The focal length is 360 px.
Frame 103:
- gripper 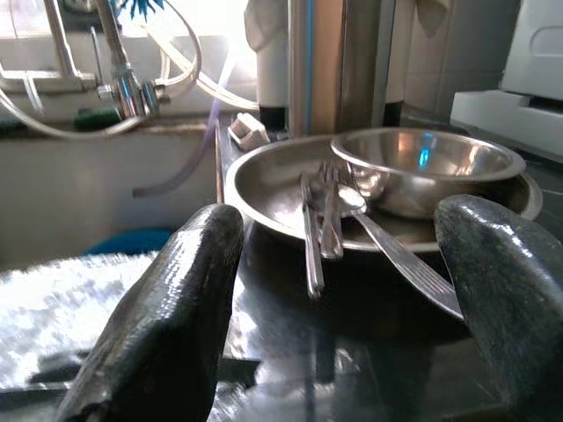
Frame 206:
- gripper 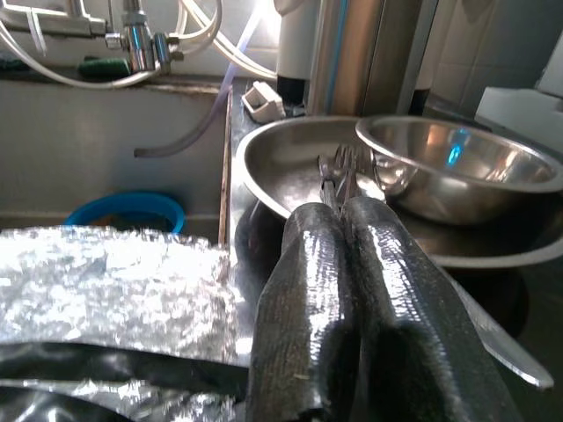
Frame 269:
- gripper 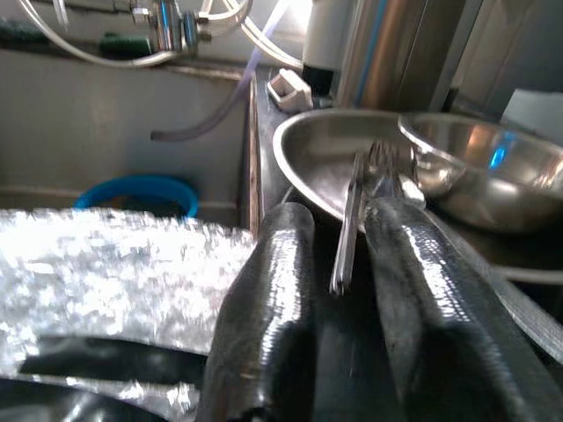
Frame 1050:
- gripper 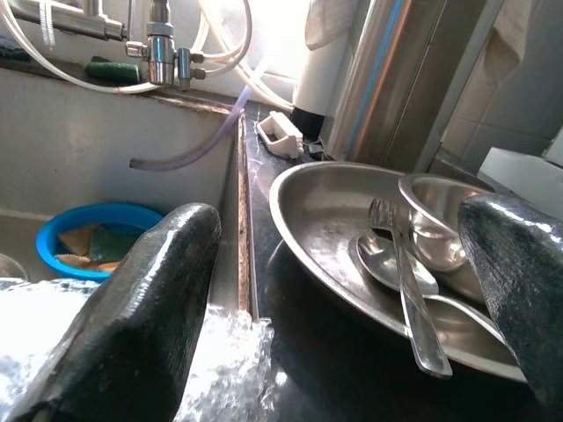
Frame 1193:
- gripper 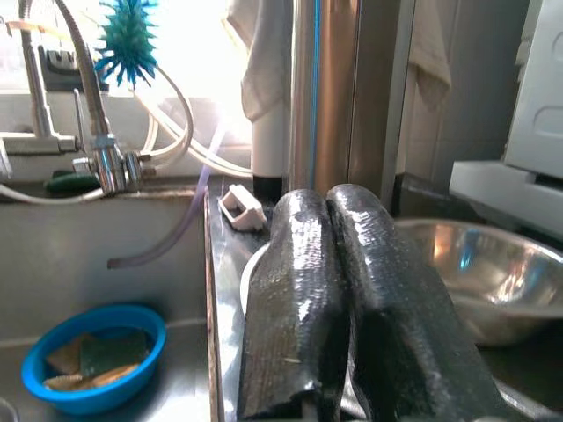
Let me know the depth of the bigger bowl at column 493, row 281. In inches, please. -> 8.4 inches.
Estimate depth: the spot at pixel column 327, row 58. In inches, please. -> 11.3 inches.
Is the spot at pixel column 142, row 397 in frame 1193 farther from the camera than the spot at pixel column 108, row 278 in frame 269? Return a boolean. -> True
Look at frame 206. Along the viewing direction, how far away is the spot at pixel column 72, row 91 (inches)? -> 18.9 inches.
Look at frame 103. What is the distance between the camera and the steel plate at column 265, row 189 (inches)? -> 10.3 inches.
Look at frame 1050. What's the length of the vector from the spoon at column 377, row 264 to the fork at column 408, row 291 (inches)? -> 1.9 inches.
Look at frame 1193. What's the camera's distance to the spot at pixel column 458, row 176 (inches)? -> 20.1 inches.
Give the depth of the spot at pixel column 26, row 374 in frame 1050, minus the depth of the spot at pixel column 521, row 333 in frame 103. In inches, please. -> 1.0 inches.
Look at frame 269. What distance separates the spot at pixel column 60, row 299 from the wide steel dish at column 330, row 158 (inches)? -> 7.0 inches.
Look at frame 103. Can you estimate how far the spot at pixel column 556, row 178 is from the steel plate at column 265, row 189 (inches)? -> 10.2 inches.
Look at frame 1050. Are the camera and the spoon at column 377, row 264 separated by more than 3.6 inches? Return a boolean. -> True
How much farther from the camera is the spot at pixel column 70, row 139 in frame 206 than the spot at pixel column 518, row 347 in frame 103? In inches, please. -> 17.6 inches.
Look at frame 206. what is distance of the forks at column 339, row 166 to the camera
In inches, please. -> 9.8 inches.
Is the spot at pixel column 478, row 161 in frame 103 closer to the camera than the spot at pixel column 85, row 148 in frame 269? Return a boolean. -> True
